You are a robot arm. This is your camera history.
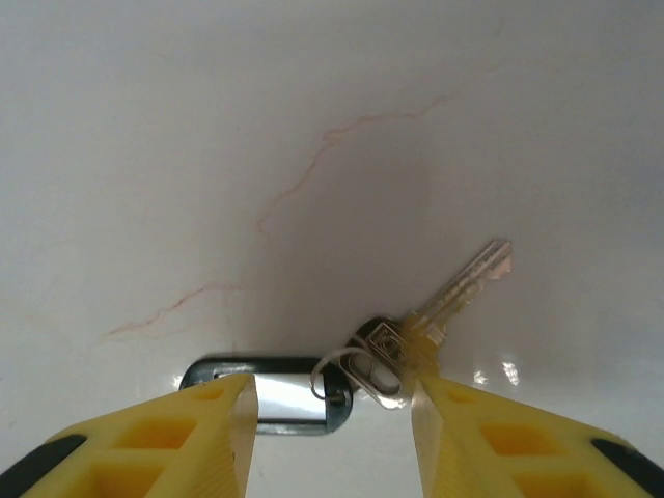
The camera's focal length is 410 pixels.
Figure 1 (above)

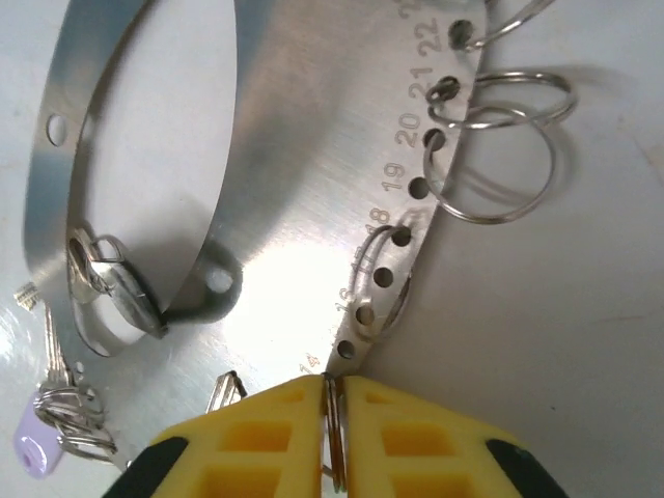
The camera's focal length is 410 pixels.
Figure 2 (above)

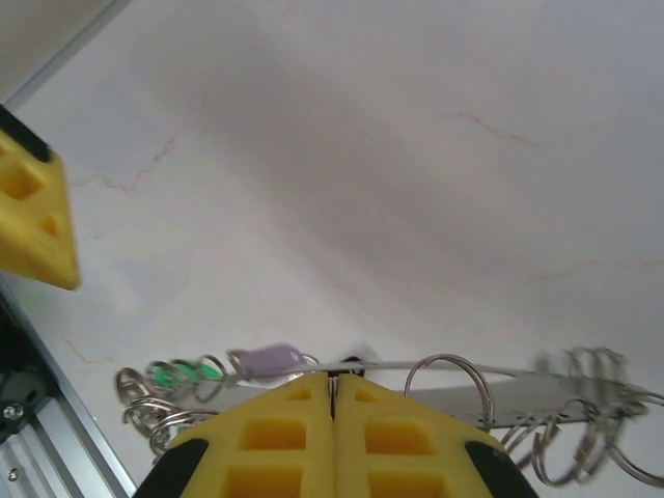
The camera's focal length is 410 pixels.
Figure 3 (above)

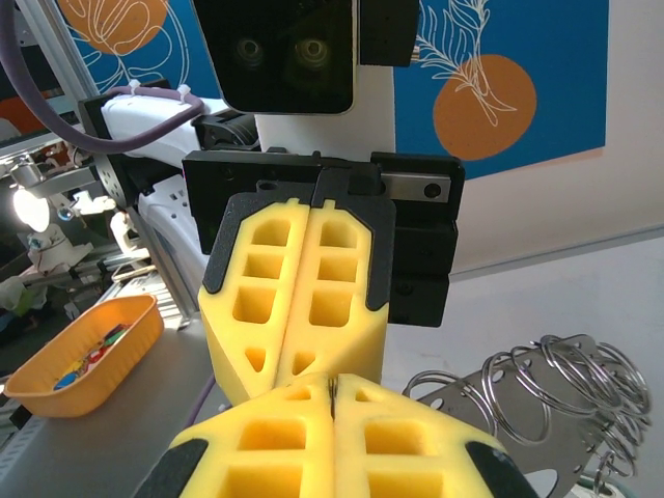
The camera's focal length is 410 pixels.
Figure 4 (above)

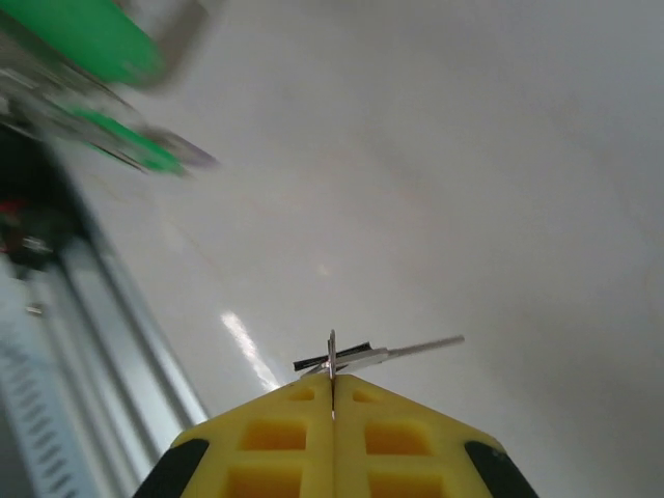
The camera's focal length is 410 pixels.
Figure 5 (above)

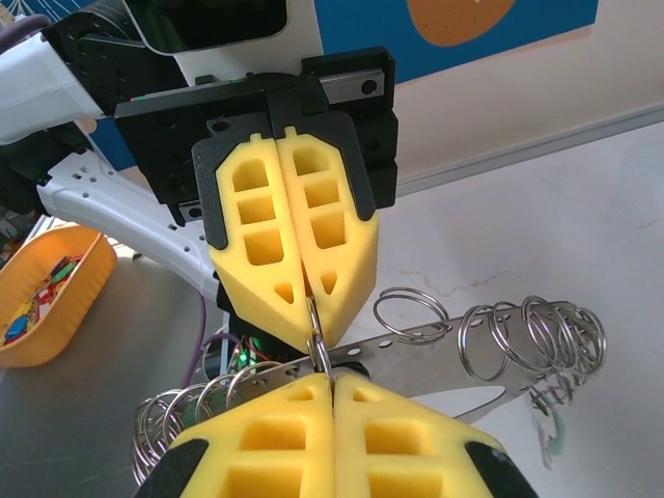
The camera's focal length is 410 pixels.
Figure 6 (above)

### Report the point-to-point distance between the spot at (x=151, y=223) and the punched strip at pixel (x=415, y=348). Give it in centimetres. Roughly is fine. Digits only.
32

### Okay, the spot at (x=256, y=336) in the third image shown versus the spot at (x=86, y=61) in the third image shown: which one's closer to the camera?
spot at (x=256, y=336) in the third image shown

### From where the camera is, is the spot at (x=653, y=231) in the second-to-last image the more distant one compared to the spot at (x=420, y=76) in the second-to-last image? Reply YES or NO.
NO.

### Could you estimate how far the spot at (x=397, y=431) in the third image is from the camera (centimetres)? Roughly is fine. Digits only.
7

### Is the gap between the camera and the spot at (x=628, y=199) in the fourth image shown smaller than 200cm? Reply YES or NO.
YES.

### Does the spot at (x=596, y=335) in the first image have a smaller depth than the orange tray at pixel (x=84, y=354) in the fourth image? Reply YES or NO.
YES.

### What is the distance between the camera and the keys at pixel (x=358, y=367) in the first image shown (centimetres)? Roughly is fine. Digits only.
11

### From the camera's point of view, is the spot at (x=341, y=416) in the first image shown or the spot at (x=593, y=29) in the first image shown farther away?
spot at (x=341, y=416) in the first image shown

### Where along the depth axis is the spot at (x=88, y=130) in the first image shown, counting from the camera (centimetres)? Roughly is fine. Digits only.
10

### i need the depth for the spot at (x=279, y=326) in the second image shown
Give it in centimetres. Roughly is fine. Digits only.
10

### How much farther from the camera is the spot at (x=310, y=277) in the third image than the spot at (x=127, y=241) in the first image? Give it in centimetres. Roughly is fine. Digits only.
23

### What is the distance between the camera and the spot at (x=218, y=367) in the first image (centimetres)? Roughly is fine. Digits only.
11

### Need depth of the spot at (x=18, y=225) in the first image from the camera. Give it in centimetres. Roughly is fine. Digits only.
11

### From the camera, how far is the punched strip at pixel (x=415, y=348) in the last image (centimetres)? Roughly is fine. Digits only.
13

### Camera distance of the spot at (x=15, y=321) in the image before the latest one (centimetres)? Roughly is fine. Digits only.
31

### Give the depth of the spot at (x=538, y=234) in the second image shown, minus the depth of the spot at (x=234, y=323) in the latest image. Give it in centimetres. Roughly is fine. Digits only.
-33

